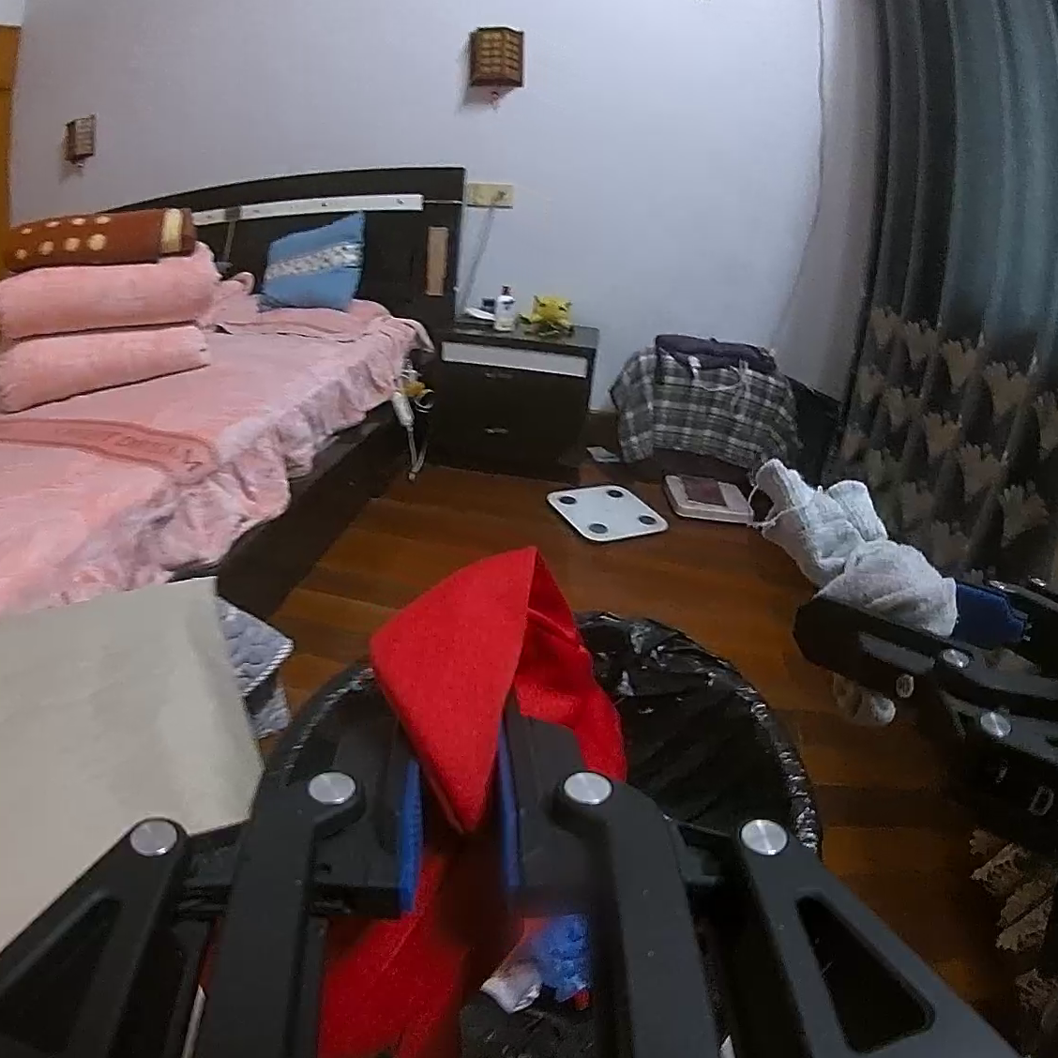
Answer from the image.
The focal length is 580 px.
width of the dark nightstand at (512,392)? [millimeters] Close to 489 millimeters.
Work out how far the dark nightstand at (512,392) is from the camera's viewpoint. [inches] It's about 69.5 inches away.
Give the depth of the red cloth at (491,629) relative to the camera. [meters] Roughly 0.107 meters from the viewpoint.
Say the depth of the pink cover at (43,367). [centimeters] I'd estimate 108.8 centimeters.
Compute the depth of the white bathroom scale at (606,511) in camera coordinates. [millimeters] 1699 millimeters from the camera.
